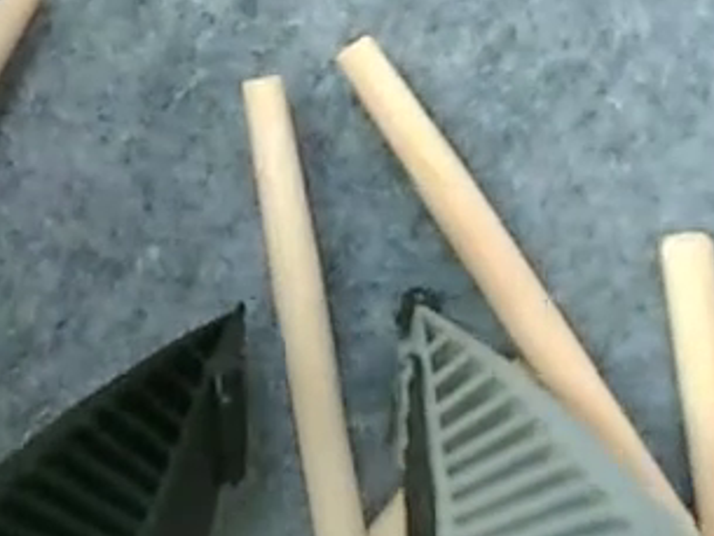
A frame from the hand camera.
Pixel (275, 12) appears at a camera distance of 11.4 cm.
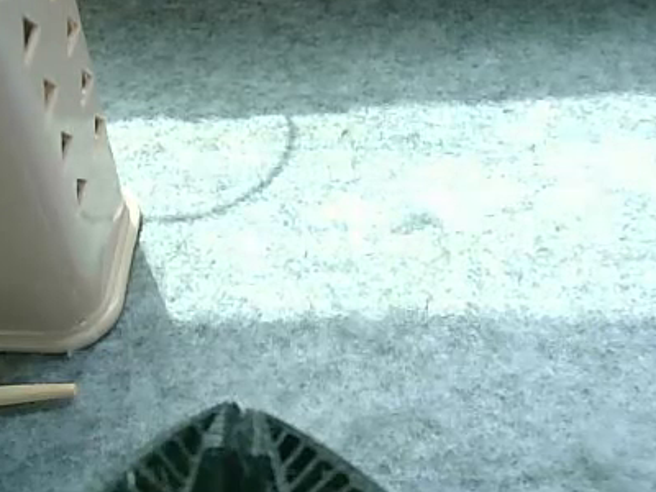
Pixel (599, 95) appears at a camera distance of 31.1 cm.
